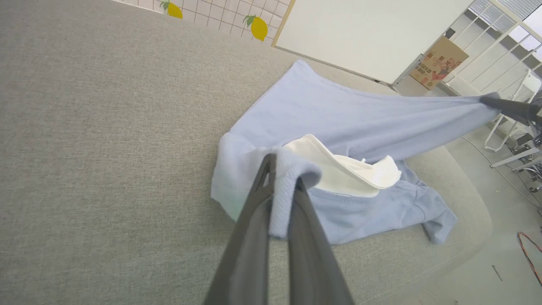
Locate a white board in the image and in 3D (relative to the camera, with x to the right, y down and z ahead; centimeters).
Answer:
(364, 34), at (57.4, -67.5, 123.8)

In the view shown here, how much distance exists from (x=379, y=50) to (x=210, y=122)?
59.07 inches

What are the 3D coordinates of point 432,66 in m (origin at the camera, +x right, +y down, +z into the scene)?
(1.843, -0.884, 2.270)

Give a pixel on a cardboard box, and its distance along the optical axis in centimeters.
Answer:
[438, 61], 222.5 centimeters

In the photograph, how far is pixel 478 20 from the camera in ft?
7.598

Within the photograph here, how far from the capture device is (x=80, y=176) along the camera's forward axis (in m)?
0.158

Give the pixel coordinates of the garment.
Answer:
(338, 123)

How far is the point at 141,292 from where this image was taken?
14.2cm

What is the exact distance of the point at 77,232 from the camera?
140 millimetres

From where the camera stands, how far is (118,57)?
0.239 m

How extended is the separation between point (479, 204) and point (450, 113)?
1.043 ft

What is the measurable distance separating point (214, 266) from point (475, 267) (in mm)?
1268

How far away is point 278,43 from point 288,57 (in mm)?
822

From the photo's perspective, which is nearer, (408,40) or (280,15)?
(280,15)

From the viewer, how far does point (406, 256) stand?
272 millimetres

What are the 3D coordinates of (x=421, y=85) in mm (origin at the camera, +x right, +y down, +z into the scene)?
(1768, -692, 2366)

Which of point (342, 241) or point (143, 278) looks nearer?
point (143, 278)

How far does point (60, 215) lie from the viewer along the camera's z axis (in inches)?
5.52

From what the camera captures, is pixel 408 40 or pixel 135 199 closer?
pixel 135 199

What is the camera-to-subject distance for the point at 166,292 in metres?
0.149
